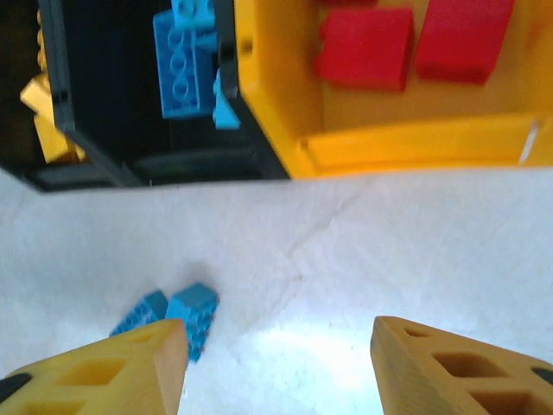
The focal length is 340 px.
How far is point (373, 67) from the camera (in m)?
0.158
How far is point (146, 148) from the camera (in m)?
0.237
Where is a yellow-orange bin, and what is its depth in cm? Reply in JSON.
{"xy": [475, 138], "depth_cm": 13.7}
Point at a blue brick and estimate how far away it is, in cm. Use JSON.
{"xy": [185, 65], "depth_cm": 21.6}
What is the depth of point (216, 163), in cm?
19.6
